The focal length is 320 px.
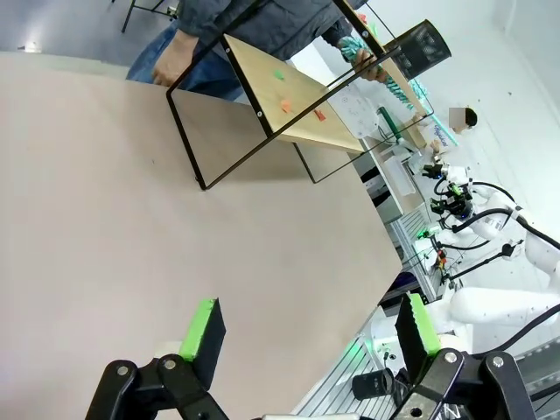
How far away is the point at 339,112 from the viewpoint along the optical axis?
0.700 m

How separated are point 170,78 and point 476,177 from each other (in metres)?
3.549

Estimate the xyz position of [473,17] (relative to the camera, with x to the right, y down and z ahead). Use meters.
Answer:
(2.261, -2.307, 2.682)

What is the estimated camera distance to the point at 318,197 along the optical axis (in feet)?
2.683

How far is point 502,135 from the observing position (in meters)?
2.890

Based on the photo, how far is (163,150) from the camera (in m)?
0.470

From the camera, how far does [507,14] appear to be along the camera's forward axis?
2364 millimetres

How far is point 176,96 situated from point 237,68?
17.7cm

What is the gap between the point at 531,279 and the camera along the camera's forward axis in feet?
9.205

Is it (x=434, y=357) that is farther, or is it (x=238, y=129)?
(x=238, y=129)

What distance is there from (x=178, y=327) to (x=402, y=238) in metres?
1.842

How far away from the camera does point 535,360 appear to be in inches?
79.70

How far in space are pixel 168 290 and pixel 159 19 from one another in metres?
2.331

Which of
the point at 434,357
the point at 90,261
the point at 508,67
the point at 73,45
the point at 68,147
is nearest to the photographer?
the point at 434,357

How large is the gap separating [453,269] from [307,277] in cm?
259.4

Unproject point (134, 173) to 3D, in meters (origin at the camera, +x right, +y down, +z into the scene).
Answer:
(-0.202, -0.057, 0.407)

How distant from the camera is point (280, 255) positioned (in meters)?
0.583

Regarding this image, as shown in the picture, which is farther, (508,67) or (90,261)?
(508,67)

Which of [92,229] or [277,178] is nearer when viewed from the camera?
[92,229]

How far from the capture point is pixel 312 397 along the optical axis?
66.3 centimetres

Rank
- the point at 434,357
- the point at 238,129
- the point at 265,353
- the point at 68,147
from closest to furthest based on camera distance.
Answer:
the point at 434,357 < the point at 68,147 < the point at 265,353 < the point at 238,129

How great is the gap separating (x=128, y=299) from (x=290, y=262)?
0.333 meters

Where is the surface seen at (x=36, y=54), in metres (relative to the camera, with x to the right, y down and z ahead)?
(-1.174, -0.772, 1.056)
